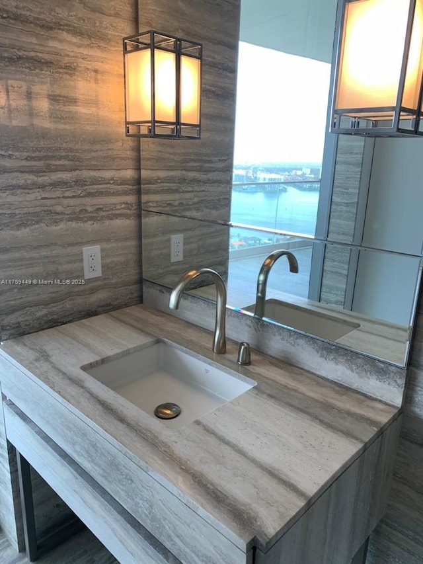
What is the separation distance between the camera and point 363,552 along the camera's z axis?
1.25 m

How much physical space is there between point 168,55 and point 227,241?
0.65m

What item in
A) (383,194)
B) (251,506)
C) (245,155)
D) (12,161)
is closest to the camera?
(251,506)

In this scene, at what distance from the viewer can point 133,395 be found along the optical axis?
56.8 inches

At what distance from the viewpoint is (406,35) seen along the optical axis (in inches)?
32.9

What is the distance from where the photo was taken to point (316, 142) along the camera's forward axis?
1329mm

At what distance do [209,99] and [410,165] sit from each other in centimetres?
85

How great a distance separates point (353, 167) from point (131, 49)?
87 cm

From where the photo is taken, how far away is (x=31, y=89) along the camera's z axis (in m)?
1.38

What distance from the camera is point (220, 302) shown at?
4.49ft

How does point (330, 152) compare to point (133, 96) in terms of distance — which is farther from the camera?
point (133, 96)

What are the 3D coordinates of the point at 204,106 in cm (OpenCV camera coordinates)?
(-3, -66, 161)

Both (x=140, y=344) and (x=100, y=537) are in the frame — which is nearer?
(x=100, y=537)

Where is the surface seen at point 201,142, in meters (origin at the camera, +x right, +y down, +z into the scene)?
(-0.04, -0.55, 1.67)

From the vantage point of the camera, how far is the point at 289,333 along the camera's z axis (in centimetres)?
133

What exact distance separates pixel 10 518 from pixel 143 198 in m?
1.38

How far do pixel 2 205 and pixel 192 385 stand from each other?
86 centimetres

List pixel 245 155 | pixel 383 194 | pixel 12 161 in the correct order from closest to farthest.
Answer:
pixel 383 194 < pixel 12 161 < pixel 245 155

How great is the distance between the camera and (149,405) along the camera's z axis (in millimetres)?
1398

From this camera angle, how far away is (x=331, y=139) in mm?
1253

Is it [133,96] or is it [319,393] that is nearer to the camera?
[319,393]

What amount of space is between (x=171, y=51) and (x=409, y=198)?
901 mm

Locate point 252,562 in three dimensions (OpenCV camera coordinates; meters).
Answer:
(0.07, 0.50, 0.76)
